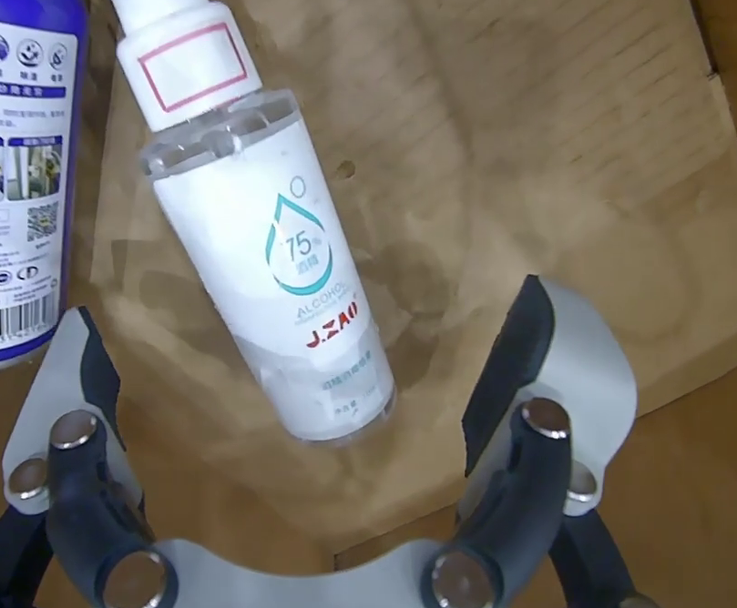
is the camera less than 20 centimetres away from the spot at 45,59
A: No B: Yes
B
is the spot at 200,452 behind the spot at 93,513 depth-wise
A: No B: Yes
B
Can you tell me which is farther away, the spot at 302,149 or the spot at 671,189?
A: the spot at 302,149 B: the spot at 671,189
B
How far is the spot at 200,452 away from the spot at 45,59?
A: 3.4 centimetres B: 7.2 centimetres C: 15.2 centimetres
C
Estimate how far from the lens the spot at 37,201 is.
A: 8.8 centimetres B: 18.9 centimetres C: 4.1 centimetres
A
How far away does the spot at 179,14 sit from the point where this was shot?
A: 13.0 centimetres B: 4.7 centimetres C: 2.8 centimetres D: 7.8 centimetres
D
